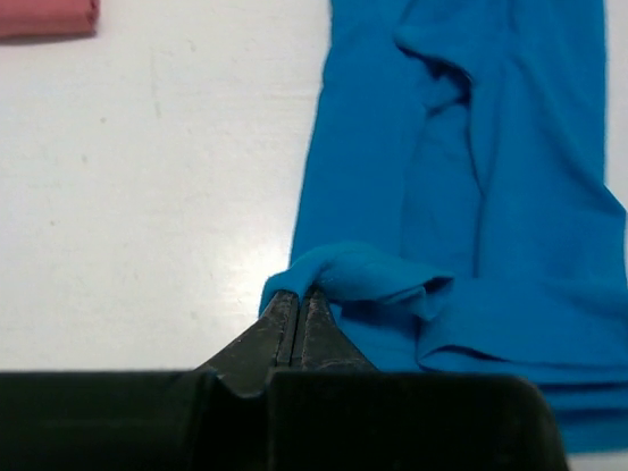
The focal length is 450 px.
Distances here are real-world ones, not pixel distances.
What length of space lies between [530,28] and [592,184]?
130 millimetres

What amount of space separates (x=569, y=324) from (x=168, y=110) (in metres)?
0.309

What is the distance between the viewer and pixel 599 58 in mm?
333

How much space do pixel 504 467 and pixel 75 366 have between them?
31.3 centimetres

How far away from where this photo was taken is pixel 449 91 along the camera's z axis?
0.322 m

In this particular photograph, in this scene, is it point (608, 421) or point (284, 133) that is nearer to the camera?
point (608, 421)

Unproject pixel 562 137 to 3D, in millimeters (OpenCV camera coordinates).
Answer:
(167, -66, 297)

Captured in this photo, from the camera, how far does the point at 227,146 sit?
0.330 m

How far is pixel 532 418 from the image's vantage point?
1.26 inches

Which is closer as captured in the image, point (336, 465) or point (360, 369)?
point (336, 465)

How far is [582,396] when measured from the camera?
23.9 cm

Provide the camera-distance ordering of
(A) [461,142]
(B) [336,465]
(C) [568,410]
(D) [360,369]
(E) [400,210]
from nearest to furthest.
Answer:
(B) [336,465]
(D) [360,369]
(C) [568,410]
(E) [400,210]
(A) [461,142]

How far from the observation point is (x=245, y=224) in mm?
311

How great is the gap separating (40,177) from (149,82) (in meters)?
0.108

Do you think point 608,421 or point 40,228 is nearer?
point 608,421

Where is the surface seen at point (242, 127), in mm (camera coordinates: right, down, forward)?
(-53, -80, 334)

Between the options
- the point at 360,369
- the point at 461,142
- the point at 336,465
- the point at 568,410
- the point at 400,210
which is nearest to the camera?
the point at 336,465

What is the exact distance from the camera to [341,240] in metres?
0.286

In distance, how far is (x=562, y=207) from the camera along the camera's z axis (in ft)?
0.945

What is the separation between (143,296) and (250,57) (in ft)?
0.656

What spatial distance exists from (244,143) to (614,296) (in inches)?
10.14

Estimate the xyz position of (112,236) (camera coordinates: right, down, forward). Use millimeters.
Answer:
(-140, 1, 311)

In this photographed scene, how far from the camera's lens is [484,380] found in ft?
0.112
